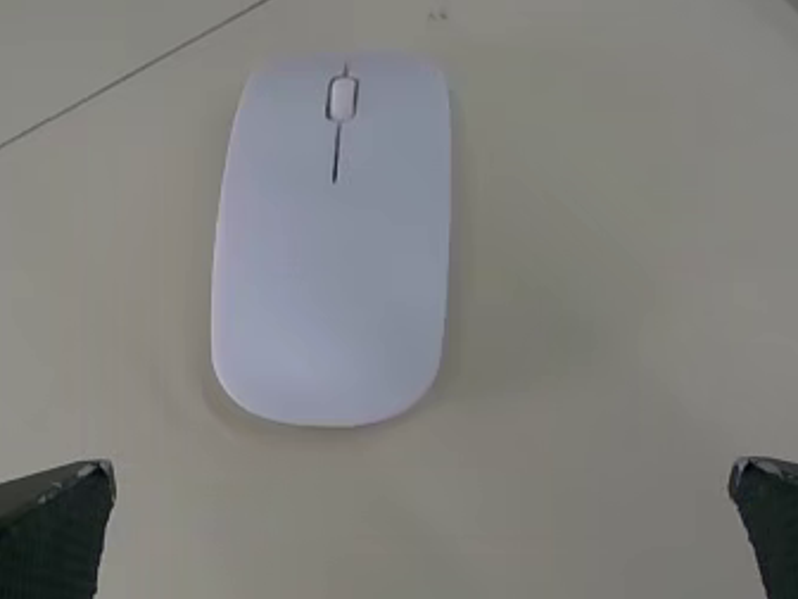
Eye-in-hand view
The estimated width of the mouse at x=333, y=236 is sixty-four millimetres.
